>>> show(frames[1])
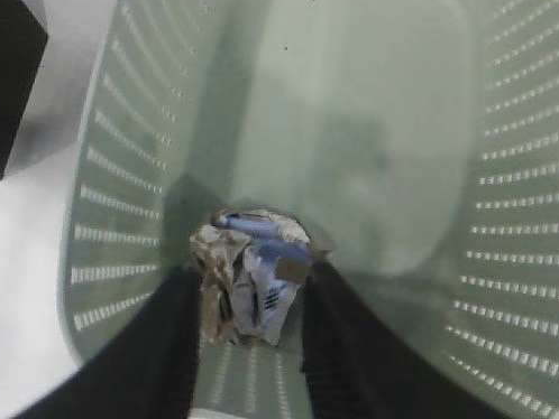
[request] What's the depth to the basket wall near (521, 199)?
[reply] 214 millimetres.
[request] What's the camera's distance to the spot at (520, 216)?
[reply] 212 millimetres.
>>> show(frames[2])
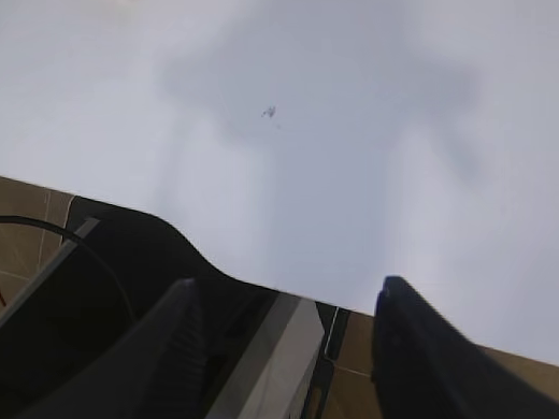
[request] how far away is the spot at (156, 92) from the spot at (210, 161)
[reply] 50 millimetres.
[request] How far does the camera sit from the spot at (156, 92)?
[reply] 299 millimetres.
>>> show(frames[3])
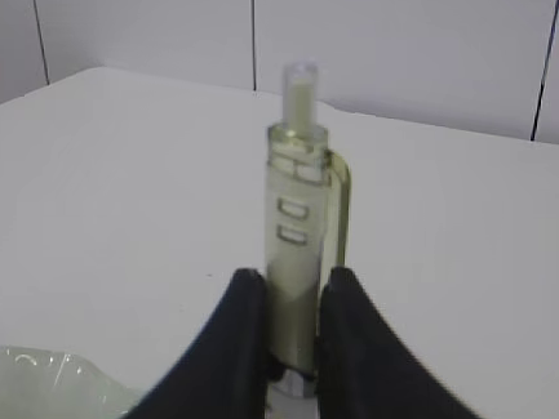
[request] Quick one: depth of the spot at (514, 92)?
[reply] 783 millimetres.
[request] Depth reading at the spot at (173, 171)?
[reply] 707 millimetres.
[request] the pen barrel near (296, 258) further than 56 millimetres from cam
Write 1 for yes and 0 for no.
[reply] 1
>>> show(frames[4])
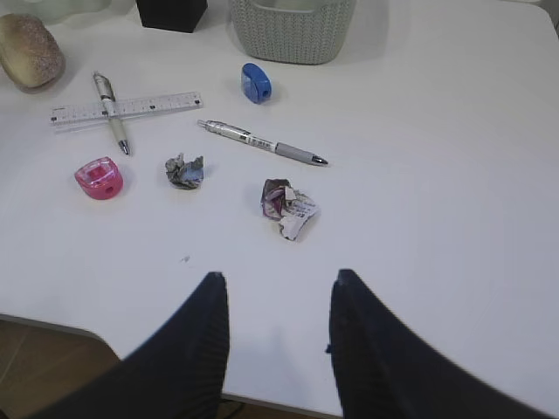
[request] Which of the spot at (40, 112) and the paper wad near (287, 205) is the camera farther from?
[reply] The spot at (40, 112).
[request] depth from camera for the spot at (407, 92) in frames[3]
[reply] 837 millimetres.
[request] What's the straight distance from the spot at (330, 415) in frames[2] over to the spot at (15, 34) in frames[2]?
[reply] 1061 millimetres.
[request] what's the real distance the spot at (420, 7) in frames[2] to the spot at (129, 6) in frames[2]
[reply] 160 millimetres.
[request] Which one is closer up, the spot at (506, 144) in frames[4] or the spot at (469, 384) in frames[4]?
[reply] The spot at (469, 384) in frames[4].
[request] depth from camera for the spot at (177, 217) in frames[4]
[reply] 399 millimetres.
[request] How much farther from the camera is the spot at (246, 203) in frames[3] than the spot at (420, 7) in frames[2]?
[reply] 377 millimetres.
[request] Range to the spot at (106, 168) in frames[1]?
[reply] 165 millimetres.
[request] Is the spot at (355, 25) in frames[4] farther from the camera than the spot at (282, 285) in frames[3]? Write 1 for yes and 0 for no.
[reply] 1
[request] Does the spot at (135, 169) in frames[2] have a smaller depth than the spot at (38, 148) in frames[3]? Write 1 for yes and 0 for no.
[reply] 1
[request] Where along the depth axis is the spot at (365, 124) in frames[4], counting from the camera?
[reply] 475 millimetres.
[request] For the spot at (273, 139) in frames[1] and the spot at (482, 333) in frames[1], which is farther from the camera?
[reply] The spot at (273, 139) in frames[1].
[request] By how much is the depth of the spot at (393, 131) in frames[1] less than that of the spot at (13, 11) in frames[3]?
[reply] 777 millimetres.
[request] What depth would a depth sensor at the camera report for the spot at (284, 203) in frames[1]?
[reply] 241 millimetres.
